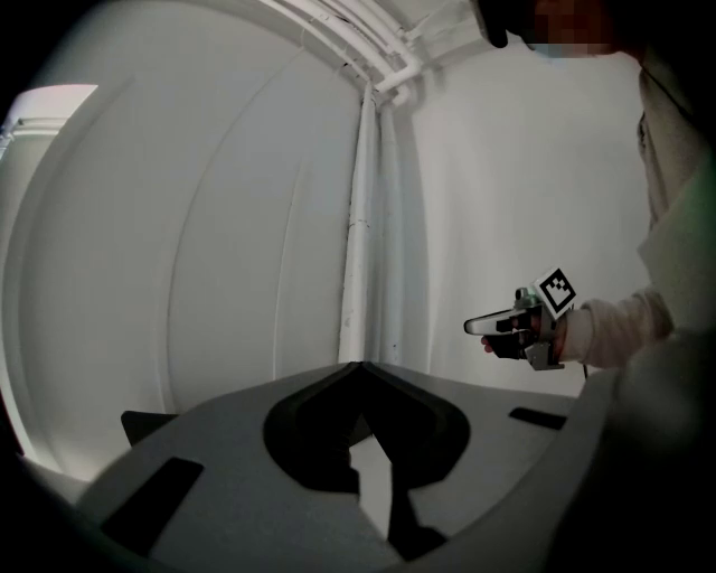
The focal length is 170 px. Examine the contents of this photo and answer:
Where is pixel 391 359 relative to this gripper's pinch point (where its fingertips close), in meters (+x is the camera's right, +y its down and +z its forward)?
(0.123, 0.256, 0.550)

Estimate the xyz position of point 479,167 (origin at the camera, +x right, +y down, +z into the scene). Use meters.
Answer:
(0.724, -0.715, 0.768)

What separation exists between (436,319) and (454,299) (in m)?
0.142

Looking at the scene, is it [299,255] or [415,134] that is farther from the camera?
[415,134]

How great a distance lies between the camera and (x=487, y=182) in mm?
740

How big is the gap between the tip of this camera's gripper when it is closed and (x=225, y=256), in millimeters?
452

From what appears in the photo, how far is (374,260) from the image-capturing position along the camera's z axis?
0.731m

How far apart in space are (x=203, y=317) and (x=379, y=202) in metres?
0.855

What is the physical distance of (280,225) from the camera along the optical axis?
47.3cm

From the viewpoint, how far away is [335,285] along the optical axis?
2.000 feet

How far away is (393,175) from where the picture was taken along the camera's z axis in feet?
2.785

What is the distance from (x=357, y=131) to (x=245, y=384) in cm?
123.7

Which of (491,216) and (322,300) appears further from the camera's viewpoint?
(491,216)

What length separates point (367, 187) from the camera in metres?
0.636

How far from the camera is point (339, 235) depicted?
63.7 cm

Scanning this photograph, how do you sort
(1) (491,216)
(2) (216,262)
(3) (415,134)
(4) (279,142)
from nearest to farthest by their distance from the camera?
(2) (216,262) < (4) (279,142) < (1) (491,216) < (3) (415,134)

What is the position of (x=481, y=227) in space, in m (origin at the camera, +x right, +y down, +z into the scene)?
(0.643, -0.304, 0.751)

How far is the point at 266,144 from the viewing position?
1.401ft

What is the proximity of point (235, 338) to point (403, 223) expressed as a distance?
3.462ft

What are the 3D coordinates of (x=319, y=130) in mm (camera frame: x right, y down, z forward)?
(-176, -684, 578)

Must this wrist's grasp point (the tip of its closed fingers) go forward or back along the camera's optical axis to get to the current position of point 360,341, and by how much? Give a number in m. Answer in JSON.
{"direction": "forward", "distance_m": 0.420}

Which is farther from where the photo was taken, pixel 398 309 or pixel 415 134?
pixel 415 134

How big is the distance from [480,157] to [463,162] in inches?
4.52

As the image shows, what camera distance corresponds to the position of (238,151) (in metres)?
0.367

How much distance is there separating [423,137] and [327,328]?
153.0 cm

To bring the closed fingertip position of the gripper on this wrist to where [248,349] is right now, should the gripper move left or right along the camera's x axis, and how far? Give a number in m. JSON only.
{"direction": "left", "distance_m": 0.305}

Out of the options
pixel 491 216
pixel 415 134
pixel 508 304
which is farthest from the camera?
pixel 415 134
